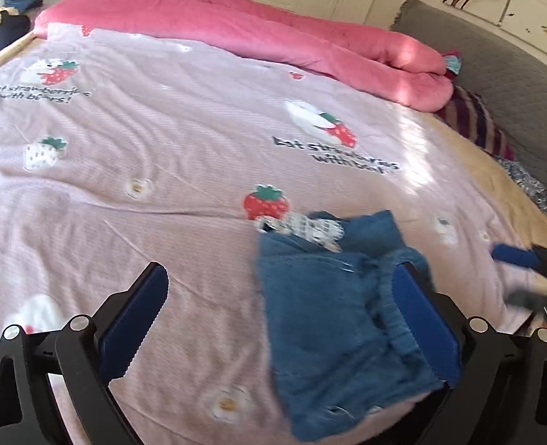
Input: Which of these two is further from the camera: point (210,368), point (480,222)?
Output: The farther one is point (480,222).
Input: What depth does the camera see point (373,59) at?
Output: That's 99.1 cm.
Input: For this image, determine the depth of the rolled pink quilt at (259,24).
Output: 63.5 cm or so.
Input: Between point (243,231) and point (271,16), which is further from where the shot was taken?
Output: Point (271,16) lies farther out.
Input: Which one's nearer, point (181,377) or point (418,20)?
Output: Point (181,377), by the look of it.
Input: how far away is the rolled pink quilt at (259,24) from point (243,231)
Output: About 65.6 cm, straight-line.
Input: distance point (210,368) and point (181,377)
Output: approx 2.5 cm
